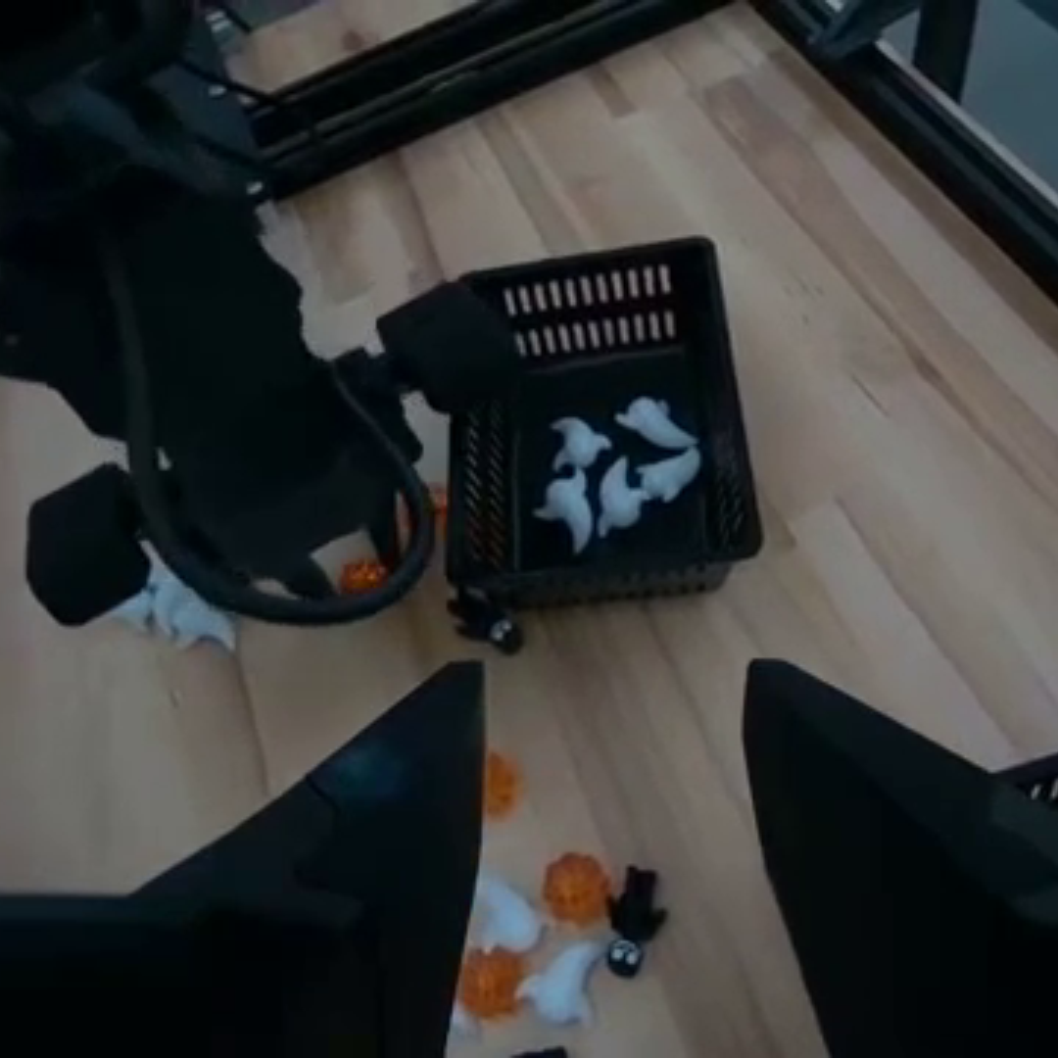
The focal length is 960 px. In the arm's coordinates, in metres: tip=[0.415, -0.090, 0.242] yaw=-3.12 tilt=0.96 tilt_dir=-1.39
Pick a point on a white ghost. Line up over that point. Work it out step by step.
White ghost: at (553, 988)
Going straight down, the gripper lands at: (723, 993)
Offset right in the picture: about -0.053 m
Offset up in the picture: about 0.001 m
Picture right, in the arm's axes = (cos(yaw), sin(yaw)) = (cos(-3.12), sin(-3.12)) = (-1.000, -0.022)
Picture up, in the arm's axes = (-sin(yaw), cos(yaw)) = (0.022, -1.000)
Move = offset right * picture right + offset up * picture up = -0.053 * (-1.000, -0.022) + 0.001 * (0.022, -1.000) = (0.053, 0.000) m
New position = tip + move = (0.415, -0.090) + (0.053, 0.000) = (0.468, -0.090) m
Distance to move = sqrt(0.053^2 + 0.000^2) = 0.053 m
Lined up before moving (within 0.02 m)? 0.053 >= 0.02, so no
